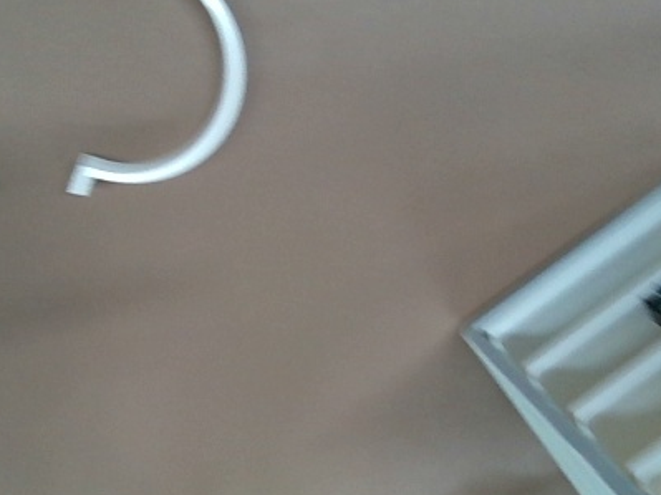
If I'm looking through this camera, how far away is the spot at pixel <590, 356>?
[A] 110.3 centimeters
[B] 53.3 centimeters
B
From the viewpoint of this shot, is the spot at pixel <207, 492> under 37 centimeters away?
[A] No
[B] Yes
A
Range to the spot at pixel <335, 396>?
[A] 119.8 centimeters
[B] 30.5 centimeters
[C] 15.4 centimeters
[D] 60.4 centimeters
D
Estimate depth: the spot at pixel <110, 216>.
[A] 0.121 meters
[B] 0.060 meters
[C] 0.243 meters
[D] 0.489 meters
D
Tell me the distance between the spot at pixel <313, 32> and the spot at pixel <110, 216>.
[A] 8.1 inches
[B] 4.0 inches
A
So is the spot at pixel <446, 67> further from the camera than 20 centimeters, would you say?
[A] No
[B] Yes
B
